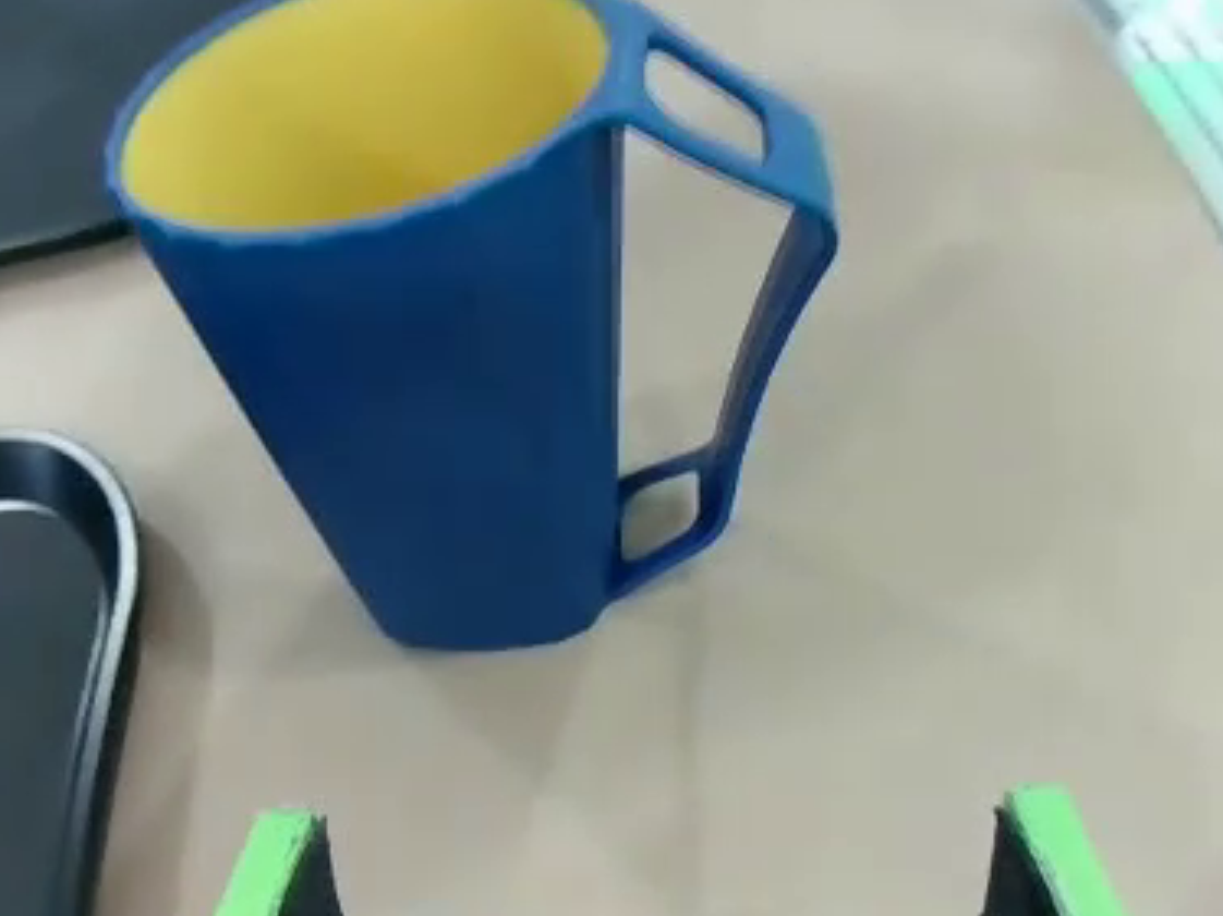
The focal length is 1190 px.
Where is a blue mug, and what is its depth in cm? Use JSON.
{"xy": [416, 351], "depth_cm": 16.1}
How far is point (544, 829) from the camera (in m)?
0.216
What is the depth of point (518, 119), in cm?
20.3
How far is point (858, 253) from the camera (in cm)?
30.5
